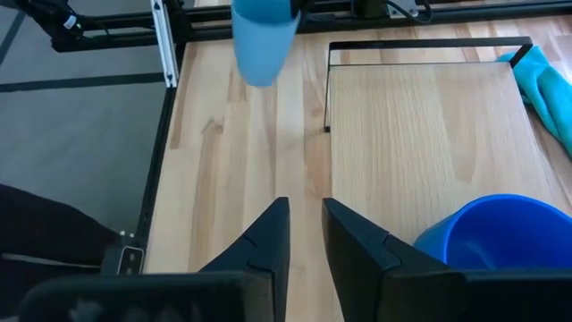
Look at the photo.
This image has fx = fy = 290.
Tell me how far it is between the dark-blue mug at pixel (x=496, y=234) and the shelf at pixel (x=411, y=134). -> 4.8 in
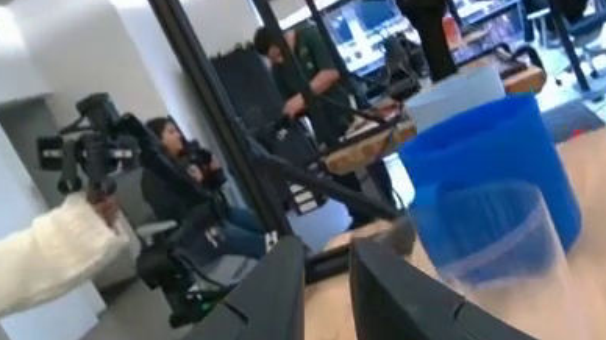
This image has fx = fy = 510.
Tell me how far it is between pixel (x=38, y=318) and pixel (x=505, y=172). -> 161.1 in
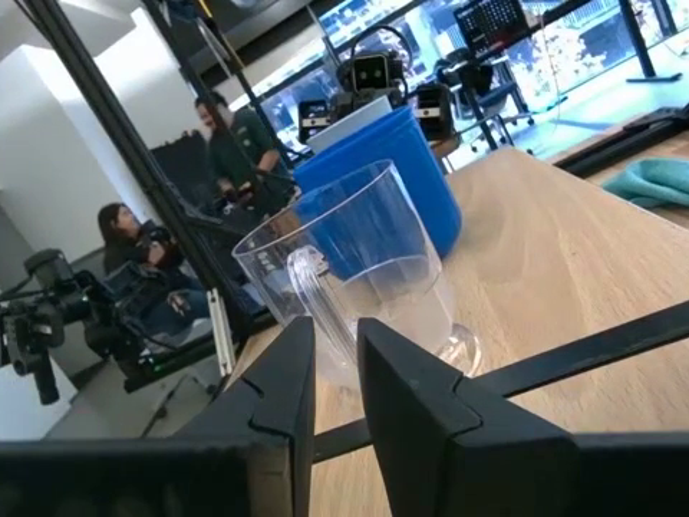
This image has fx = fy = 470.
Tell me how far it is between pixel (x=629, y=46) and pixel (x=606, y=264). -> 195.6 in
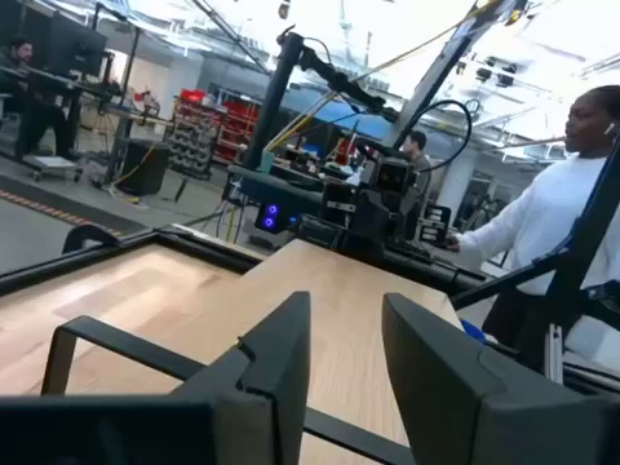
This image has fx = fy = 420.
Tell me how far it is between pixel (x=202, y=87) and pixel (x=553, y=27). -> 146.9 in
